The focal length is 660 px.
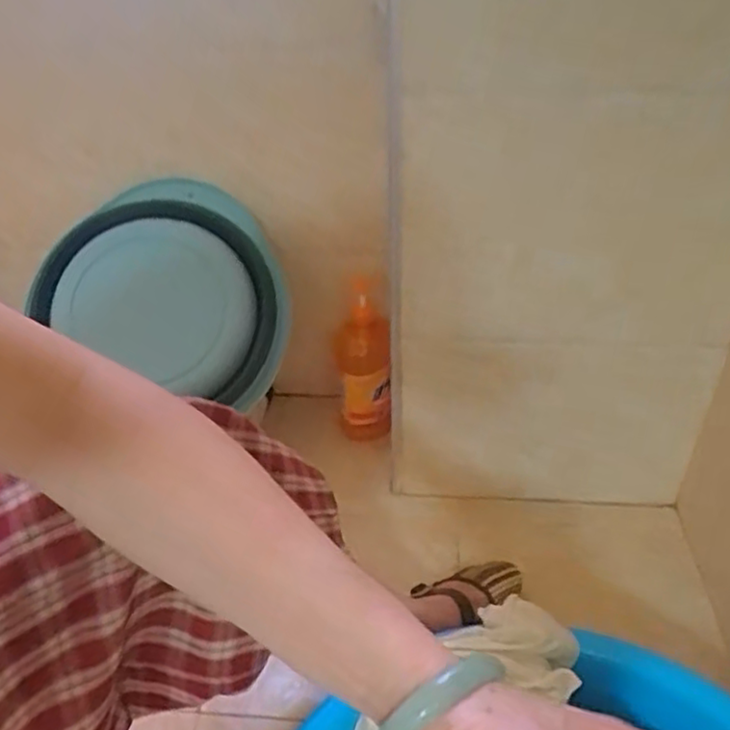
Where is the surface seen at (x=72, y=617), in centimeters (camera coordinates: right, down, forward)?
(-19.6, 16.9, 44.2)

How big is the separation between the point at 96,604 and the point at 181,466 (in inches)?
7.97

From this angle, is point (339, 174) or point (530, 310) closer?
point (530, 310)

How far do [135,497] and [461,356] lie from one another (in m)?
0.64

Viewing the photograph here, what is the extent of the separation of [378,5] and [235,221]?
1.110 feet

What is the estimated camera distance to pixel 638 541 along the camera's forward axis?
927 mm

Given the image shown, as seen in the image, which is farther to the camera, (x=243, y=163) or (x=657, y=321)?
(x=243, y=163)

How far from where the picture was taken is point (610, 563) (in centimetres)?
91.0

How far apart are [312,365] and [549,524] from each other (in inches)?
17.85

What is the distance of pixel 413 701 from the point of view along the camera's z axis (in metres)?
0.27

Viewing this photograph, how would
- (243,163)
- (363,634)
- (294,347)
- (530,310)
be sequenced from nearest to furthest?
(363,634) < (530,310) < (243,163) < (294,347)

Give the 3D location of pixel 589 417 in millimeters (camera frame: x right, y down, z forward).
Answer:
(312, 73, 917)

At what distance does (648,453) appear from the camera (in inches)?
36.73

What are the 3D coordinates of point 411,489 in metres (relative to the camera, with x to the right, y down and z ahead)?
(0.071, 0.190, 1.005)

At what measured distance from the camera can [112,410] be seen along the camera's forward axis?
12.06 inches

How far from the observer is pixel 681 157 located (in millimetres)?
672

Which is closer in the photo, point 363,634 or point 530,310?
point 363,634

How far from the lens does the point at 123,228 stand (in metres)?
0.95

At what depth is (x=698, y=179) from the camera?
0.69 m

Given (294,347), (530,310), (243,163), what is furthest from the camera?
(294,347)

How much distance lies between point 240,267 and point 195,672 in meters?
0.56

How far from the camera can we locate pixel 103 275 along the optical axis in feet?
3.20

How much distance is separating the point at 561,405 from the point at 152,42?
74.2 centimetres
